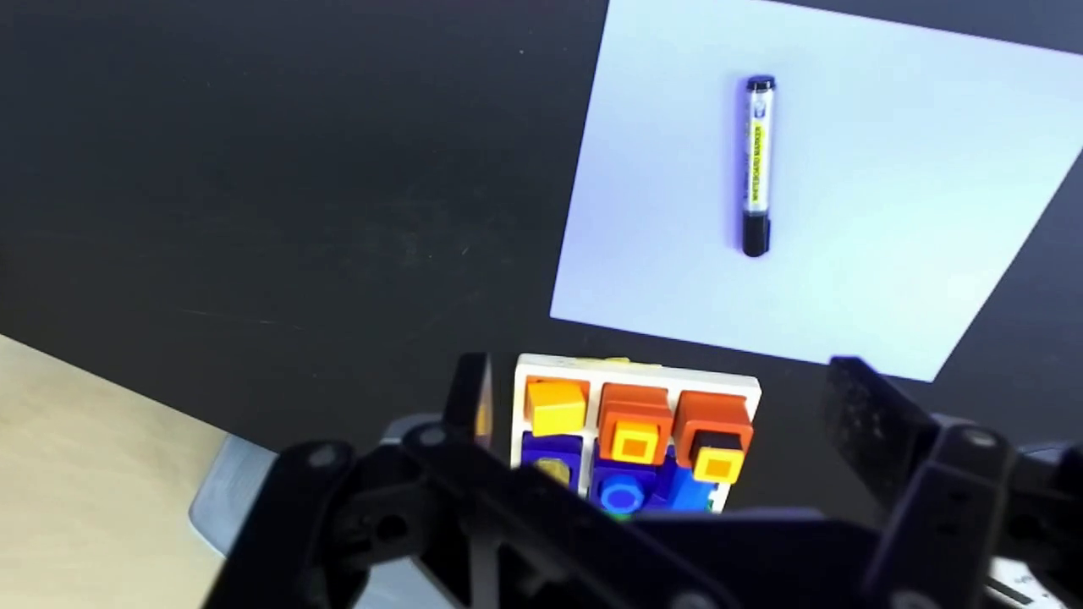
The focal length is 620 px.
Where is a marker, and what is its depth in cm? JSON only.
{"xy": [761, 83], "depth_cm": 39.5}
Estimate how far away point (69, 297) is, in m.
0.563
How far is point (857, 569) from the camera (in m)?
0.086
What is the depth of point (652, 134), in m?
0.433
